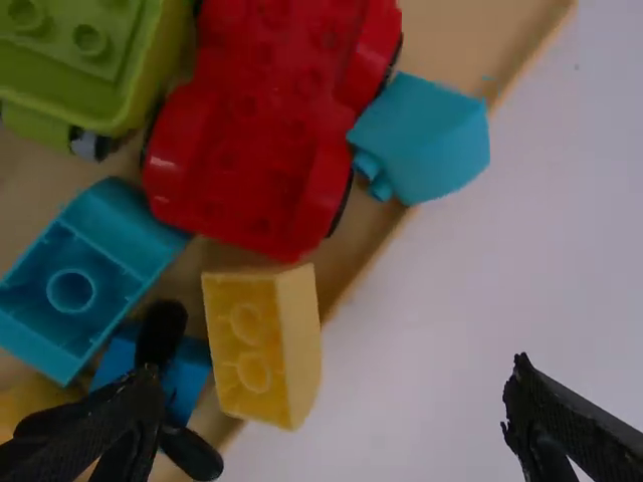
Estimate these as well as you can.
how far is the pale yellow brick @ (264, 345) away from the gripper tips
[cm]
3.1 centimetres
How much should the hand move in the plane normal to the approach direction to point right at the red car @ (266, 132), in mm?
Left by 19 millimetres; up by 52 millimetres
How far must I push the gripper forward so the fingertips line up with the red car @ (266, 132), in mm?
47 millimetres
